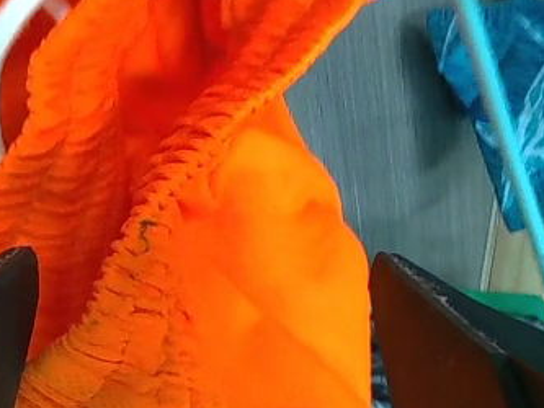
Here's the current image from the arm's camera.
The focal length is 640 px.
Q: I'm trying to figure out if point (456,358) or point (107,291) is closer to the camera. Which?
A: Point (456,358)
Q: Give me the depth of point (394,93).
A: Roughly 36.4 centimeters
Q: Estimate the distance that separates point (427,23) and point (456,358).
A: Roughly 27.8 centimeters
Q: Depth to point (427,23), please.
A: Roughly 34.5 centimeters
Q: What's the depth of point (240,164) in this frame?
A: Roughly 21.4 centimeters
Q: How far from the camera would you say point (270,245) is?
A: Roughly 21.1 centimeters
